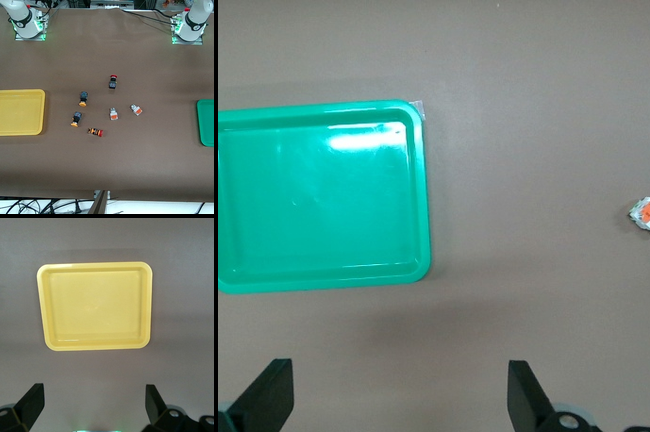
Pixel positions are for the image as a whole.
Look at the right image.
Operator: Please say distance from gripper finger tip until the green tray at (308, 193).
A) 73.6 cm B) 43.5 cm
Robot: B) 43.5 cm
